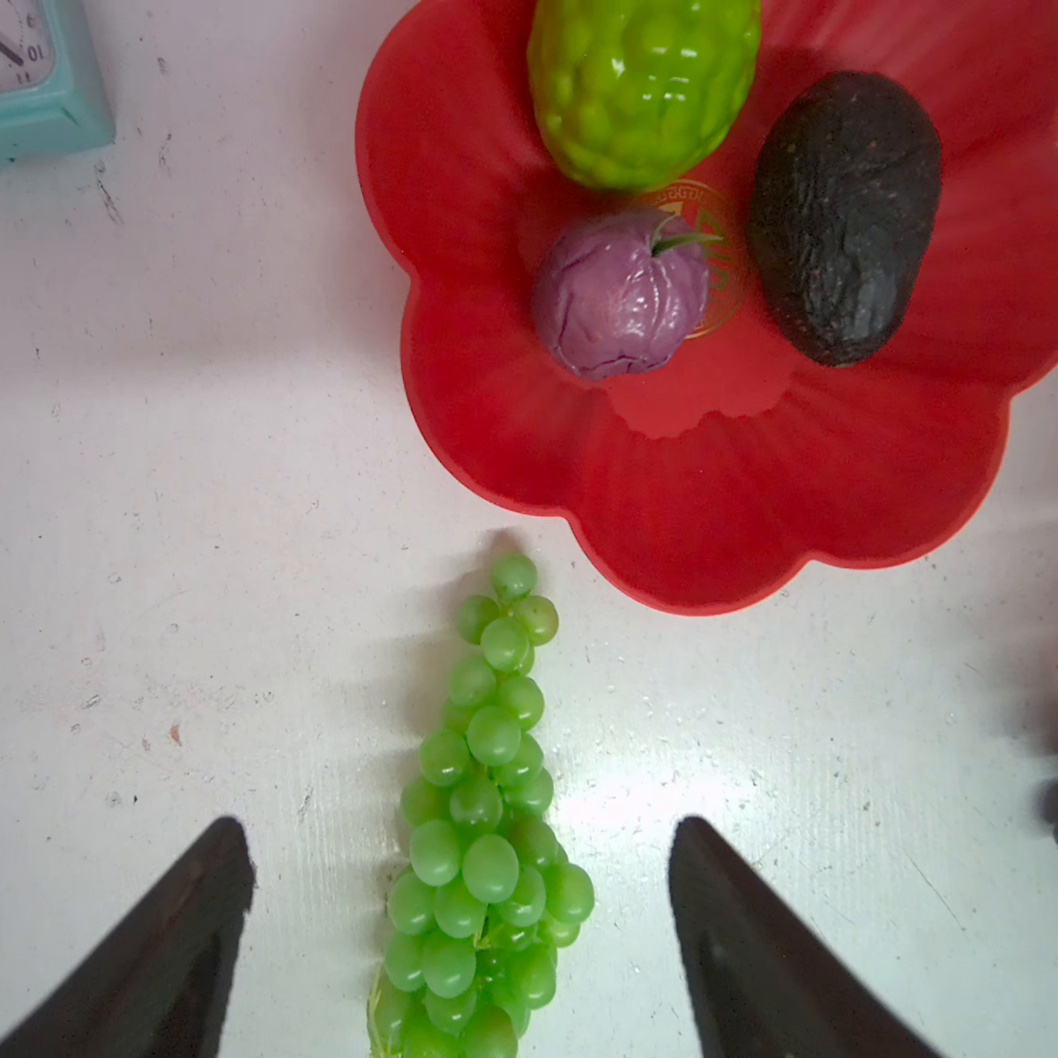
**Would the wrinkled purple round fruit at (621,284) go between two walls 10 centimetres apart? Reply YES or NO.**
YES

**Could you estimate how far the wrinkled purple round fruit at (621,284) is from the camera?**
That's 18.9 centimetres.

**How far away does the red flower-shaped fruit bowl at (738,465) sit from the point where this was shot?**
Depth: 23.8 centimetres.

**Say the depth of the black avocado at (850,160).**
Somewhere near 19.5 centimetres.

